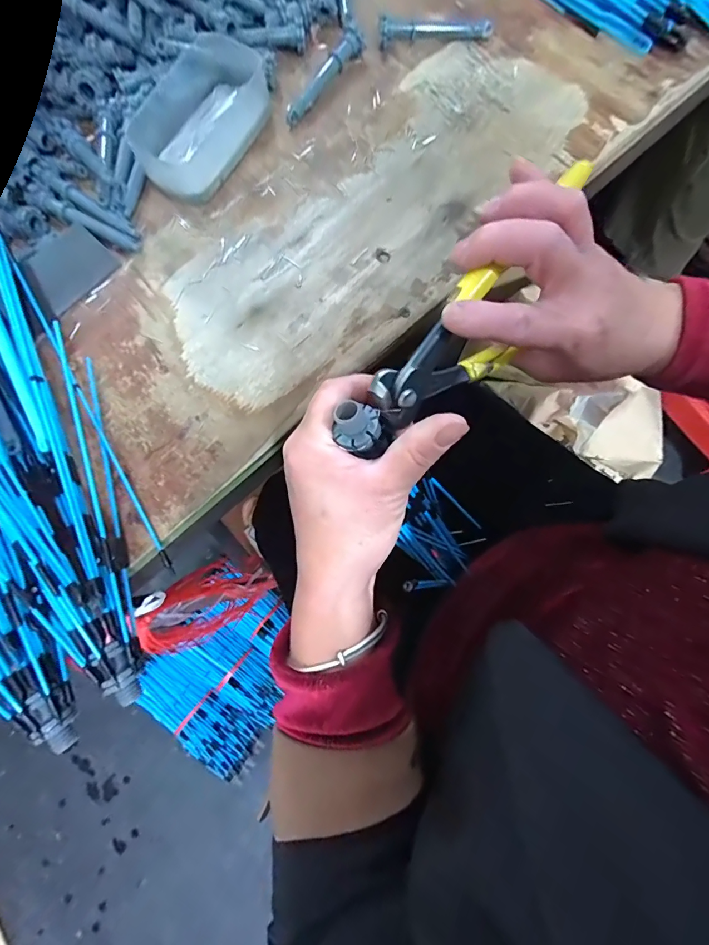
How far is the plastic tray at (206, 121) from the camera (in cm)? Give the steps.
Opposite edges: (253, 49), (151, 182)
Real span ~ 13.3 cm
Span in pixels = sqrt((253 - 151)**2 + (182 - 49)**2) = 168 px
Focal length ~ 420 px
Distance = focal length * real span / span in pixels = 420 * 13.3 / 168 = 33.2 cm
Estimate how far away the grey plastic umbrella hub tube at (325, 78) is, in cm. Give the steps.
Opposite edges: (360, 33), (289, 125)
Real span ~ 9.6 cm
Span in pixels = sqrt((360 - 289)**2 + (125 - 33)**2) = 116 px
Distance = focal length * real span / span in pixels = 420 * 9.6 / 116 = 34.8 cm
